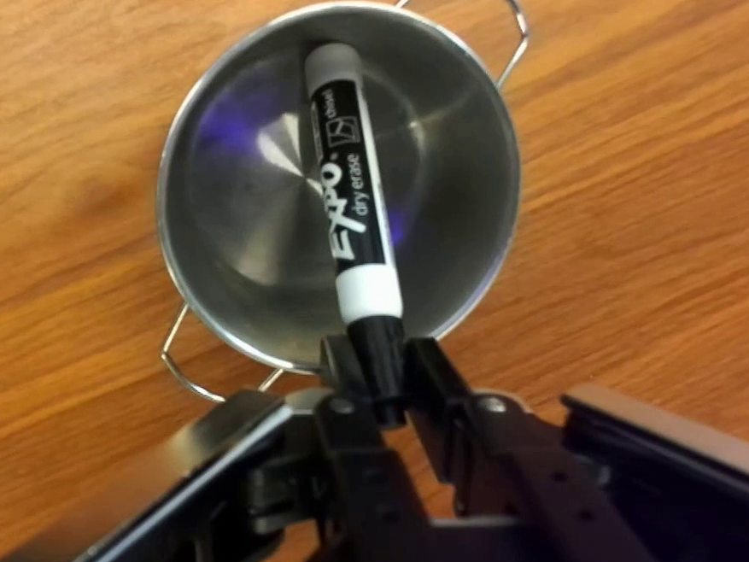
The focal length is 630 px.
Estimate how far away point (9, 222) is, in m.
0.22
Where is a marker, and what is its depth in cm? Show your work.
Location: (369, 291)
Opposite edges: (328, 240), (388, 230)
Apparent size = √((388 − 328)² + (240 − 230)²) = 61 px
Real size ≈ 1.6 cm
Depth = focal length × real size ÷ apparent size = 630 × 1.6 ÷ 61 = 16.5 cm
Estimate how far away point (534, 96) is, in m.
0.22
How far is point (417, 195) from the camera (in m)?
0.21
